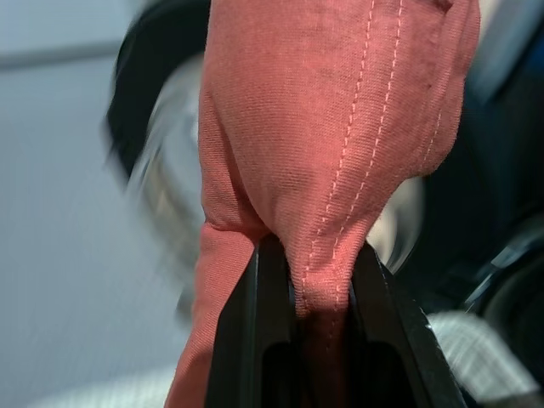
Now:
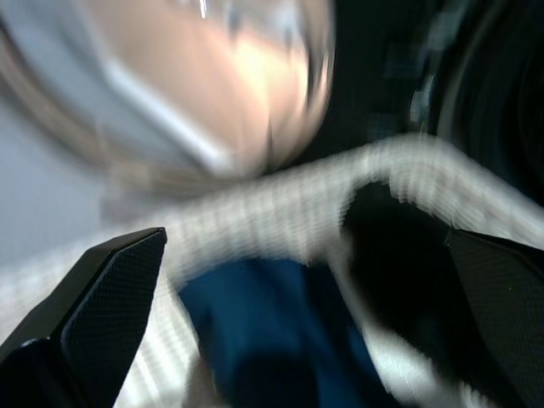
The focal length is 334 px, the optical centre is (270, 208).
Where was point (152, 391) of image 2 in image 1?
out of view
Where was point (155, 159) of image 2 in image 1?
hidden
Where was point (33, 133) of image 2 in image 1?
[165, 250]
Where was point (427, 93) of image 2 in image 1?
[483, 286]
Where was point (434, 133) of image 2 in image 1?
[481, 315]
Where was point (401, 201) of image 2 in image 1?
hidden
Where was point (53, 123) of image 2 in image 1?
[183, 249]
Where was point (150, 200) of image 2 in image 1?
hidden
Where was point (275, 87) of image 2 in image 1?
hidden
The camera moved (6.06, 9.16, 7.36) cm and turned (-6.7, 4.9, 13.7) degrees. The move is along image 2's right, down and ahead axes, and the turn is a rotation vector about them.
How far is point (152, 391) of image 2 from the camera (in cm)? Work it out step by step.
In image 1: out of view, so can't triangulate
Depth by eye ≈ 21.3 cm
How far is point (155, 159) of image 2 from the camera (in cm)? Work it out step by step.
In image 1: hidden, so can't triangulate
Depth by eye ≈ 26.6 cm
